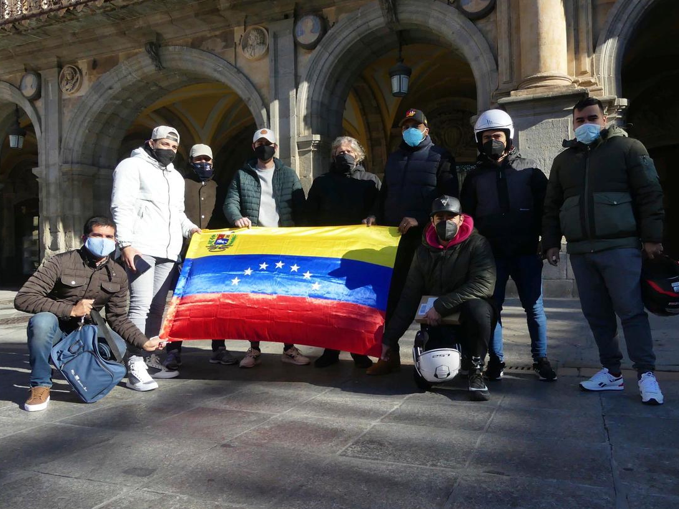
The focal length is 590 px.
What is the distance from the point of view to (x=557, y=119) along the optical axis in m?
8.59

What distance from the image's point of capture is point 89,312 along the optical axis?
12.9 feet

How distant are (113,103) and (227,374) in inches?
404

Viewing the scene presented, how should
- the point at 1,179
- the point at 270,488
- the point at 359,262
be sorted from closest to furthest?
the point at 270,488, the point at 359,262, the point at 1,179

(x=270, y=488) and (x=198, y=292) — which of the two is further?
(x=198, y=292)

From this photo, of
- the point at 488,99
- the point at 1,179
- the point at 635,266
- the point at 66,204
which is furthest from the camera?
the point at 1,179

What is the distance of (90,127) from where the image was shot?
1311cm

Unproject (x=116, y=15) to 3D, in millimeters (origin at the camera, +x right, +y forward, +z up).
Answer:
(-4447, 11682, 4752)

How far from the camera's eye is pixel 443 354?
12.3 ft

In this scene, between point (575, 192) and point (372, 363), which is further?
point (372, 363)

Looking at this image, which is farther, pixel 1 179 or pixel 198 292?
pixel 1 179

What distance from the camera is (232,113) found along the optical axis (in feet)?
58.3

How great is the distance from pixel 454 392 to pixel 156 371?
234 cm

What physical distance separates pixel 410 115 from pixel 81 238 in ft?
35.6

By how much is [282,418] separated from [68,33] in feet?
39.8

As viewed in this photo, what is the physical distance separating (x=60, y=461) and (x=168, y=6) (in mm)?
10445

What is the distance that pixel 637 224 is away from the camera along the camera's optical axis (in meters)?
3.70

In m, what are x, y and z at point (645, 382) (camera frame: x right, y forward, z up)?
(1.86, 3.54, -0.78)

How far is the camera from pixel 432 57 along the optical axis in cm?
1393

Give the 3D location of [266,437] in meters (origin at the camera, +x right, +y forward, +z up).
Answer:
(-0.37, 3.01, -0.94)

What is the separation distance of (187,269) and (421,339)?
2.11 meters

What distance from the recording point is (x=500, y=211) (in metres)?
4.19

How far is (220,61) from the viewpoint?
37.6 ft
